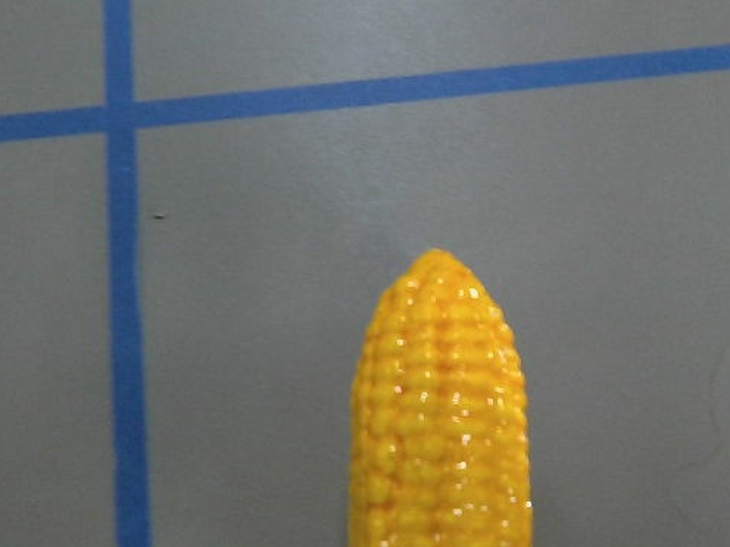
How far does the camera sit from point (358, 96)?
23.6 centimetres

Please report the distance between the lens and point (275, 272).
21.8 centimetres

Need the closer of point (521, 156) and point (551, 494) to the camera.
point (551, 494)

